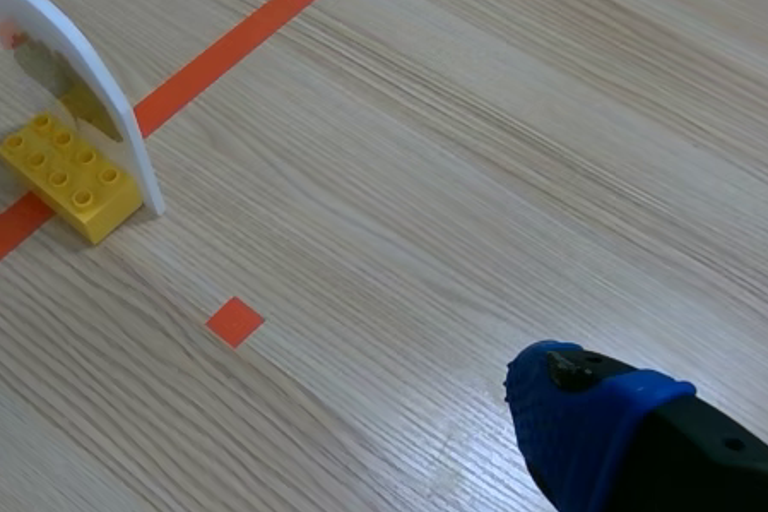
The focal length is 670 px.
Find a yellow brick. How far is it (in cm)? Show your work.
Pixel: (91, 192)
Edge pixels: (26, 126), (121, 222)
Apparent span = √((121 - 26)² + (222 - 126)²) = 135 px
Physical span ≈ 6.6 cm
Distance = focal length · physical span / apparent span = 670 · 6.6 / 135 = 32.8 cm
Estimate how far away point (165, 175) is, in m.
0.339
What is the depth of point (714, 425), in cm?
7.5
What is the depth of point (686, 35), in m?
0.403
